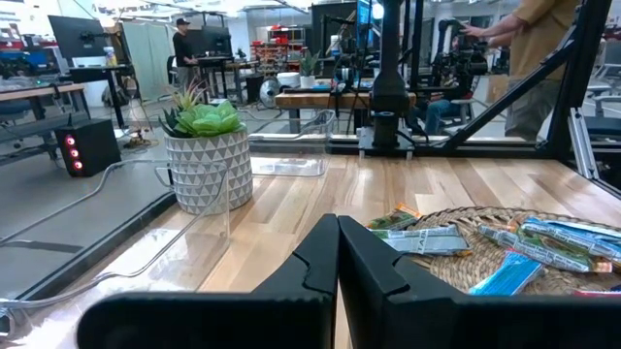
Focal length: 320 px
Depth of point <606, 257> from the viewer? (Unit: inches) 13.1 in.
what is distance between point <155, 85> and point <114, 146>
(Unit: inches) That's roughly 66.8 in.
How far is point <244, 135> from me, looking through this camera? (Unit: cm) About 50.9 cm from the camera.
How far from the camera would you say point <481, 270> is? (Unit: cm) That's 34.9 cm.
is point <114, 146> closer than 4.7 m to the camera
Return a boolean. true
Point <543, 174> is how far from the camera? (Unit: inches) It's roughly 24.0 in from the lens.
